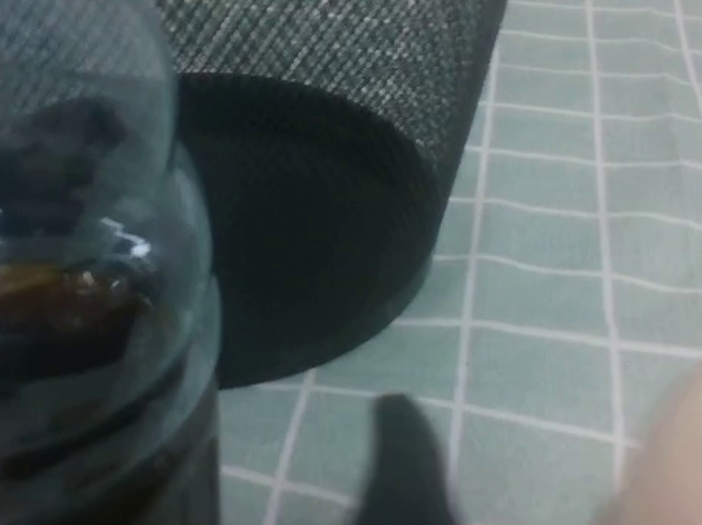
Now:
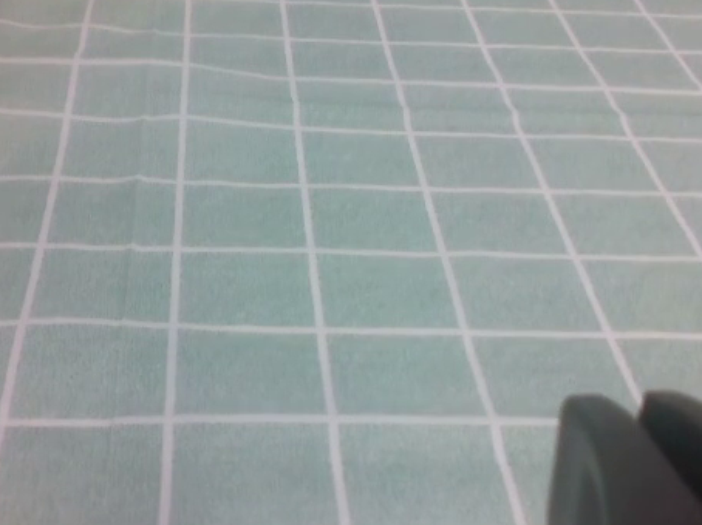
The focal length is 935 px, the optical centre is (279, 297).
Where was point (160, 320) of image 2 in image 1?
out of view
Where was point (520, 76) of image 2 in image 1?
out of view
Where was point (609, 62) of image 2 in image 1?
out of view
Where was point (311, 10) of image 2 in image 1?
out of view
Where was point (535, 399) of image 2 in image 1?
out of view
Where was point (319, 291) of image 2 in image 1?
out of view
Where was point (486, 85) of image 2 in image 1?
out of view
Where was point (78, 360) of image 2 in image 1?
out of view
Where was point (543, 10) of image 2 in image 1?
out of view
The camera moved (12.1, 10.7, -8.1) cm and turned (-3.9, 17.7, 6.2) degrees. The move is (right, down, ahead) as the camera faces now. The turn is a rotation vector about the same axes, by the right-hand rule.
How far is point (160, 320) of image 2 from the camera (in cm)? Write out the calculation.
Same point in image 1: out of view, so can't triangulate
Estimated depth ≈ 35.7 cm
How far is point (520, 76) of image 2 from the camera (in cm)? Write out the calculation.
Same point in image 1: out of view, so can't triangulate
Estimated depth ≈ 54.4 cm
